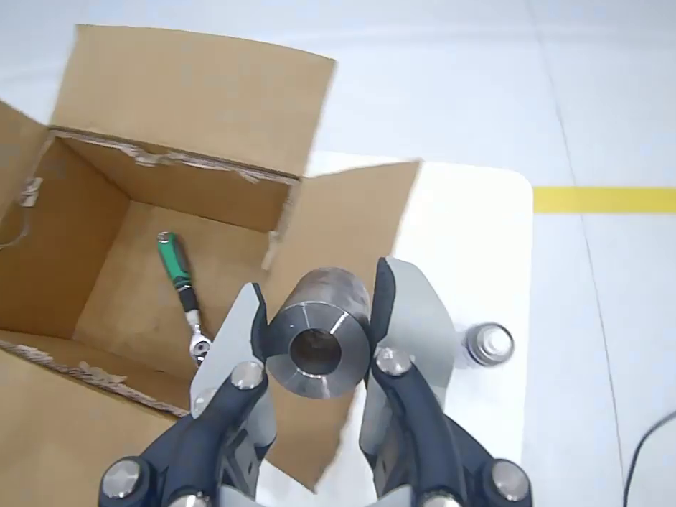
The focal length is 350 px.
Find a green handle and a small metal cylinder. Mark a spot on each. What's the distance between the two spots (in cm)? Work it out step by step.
Green handle: pixel (175, 262), depth ≈ 47.0 cm
Small metal cylinder: pixel (490, 345), depth ≈ 33.3 cm
Gap across the image ≈ 37.1 cm
Depth gap = 47.0 - 33.3 = 13.7 cm
Straight-line distance = √(gap across the image² + depth gap²) = √(37.1² + 13.7²) = 39.5 cm
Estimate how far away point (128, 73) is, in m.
0.381
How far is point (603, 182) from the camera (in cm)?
110.0
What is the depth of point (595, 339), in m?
0.954
